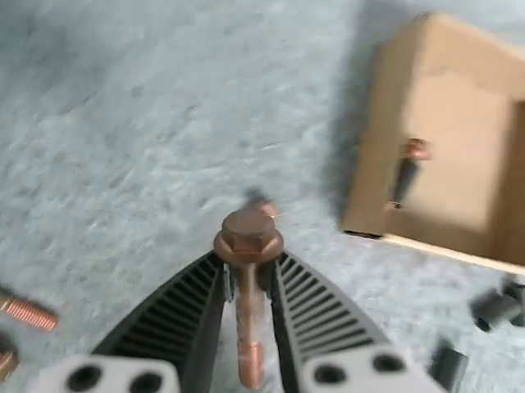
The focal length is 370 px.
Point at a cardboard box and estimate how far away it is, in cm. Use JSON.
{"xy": [449, 83], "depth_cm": 29.9}
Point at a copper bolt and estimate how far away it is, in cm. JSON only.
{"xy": [22, 310], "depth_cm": 20.9}
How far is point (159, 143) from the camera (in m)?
0.238
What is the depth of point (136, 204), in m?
0.234
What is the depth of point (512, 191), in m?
0.315
